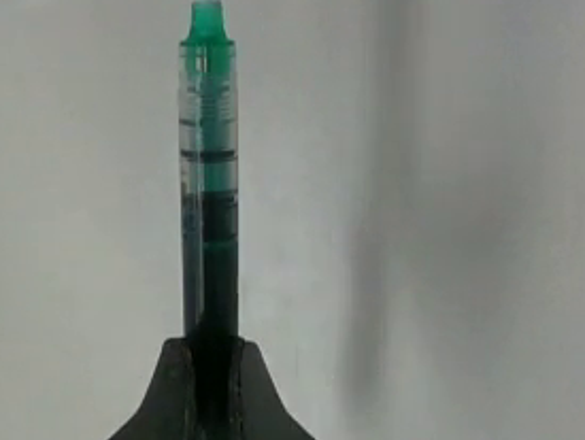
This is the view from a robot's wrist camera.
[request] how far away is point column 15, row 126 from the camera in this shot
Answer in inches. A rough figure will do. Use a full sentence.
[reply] Point column 15, row 126 is at a depth of 9in.
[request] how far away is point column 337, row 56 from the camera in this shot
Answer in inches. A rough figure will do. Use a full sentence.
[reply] Point column 337, row 56 is at a depth of 8in.
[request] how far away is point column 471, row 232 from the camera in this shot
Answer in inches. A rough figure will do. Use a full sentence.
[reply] Point column 471, row 232 is at a depth of 8in.
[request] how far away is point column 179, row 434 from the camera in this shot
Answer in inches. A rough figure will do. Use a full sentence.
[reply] Point column 179, row 434 is at a depth of 4in.
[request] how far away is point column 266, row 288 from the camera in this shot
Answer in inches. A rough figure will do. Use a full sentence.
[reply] Point column 266, row 288 is at a depth of 8in.
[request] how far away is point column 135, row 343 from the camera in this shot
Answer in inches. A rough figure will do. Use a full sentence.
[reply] Point column 135, row 343 is at a depth of 9in.
